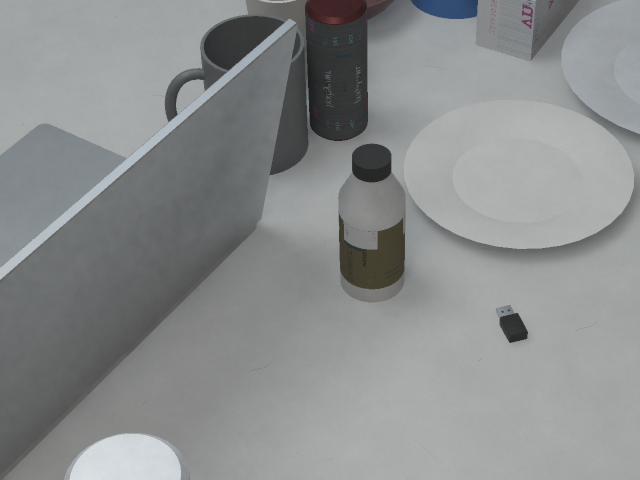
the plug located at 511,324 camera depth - 45 in
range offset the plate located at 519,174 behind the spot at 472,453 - 9 in
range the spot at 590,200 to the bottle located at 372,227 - 9 in
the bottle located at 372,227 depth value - 44 in
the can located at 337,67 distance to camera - 50 in
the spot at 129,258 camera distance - 41 in
